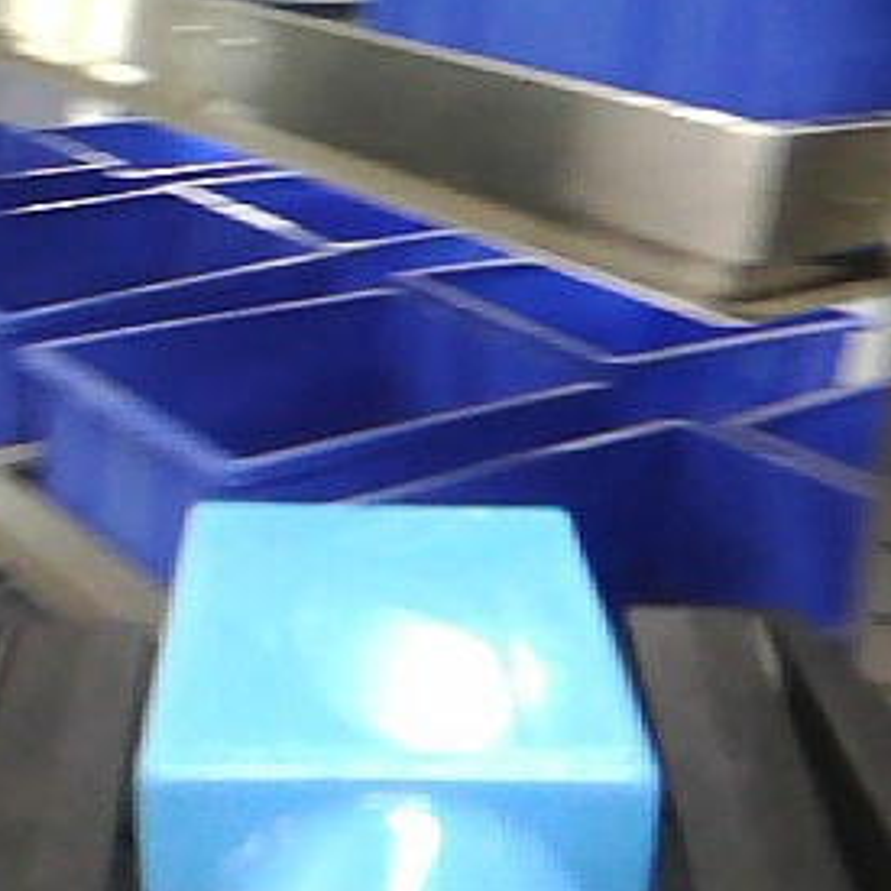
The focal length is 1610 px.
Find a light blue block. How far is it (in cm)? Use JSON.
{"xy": [393, 821], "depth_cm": 9.2}
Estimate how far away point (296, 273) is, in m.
1.808
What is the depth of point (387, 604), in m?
0.110
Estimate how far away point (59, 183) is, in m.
2.098
